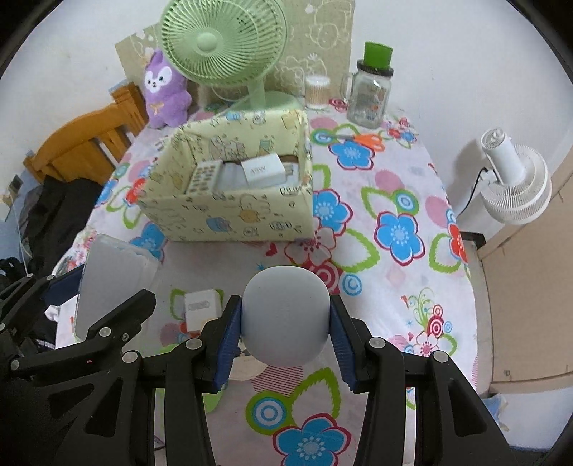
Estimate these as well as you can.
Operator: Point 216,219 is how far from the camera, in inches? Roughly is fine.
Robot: 9 in
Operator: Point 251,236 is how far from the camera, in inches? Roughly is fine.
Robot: 10 in
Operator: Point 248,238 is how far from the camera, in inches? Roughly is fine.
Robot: 11 in
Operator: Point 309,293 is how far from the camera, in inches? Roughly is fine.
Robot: 4 in
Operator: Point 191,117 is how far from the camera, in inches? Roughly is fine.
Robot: 18 in
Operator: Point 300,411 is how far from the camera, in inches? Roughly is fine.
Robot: 7 in
